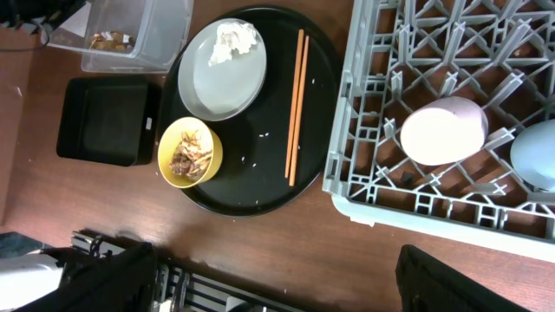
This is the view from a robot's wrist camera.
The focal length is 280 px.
> After a 180-degree roll of the camera about its lens axis, is the light blue cup near (532,150) pictured to the right or left of the chopstick near (301,31)?
a) left
b) right
a
> Would the chopstick near (301,31) need a longer hook than the light blue cup near (532,150) to pull it in to the camera?
a) no
b) yes
b
> If the gripper's shell got scuffed by the chopstick near (301,31), which side, right or left in the camera's view, would the scuff least likely be on?
a) right
b) left
b
